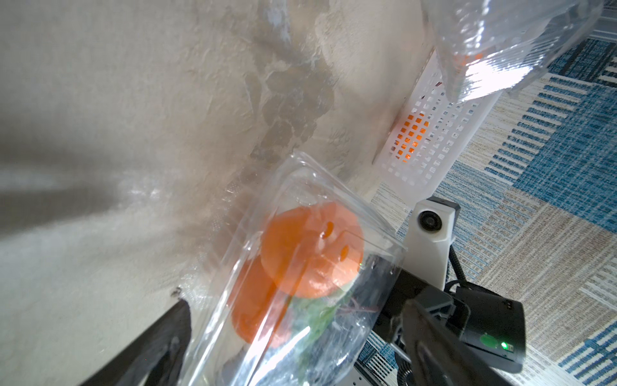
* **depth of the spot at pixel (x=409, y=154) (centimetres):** 35.0
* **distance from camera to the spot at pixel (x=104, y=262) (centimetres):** 9.7
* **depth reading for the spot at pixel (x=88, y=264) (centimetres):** 9.2
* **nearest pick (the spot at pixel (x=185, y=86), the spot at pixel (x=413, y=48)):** spot at pixel (x=185, y=86)
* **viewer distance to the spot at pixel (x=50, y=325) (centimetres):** 9.3
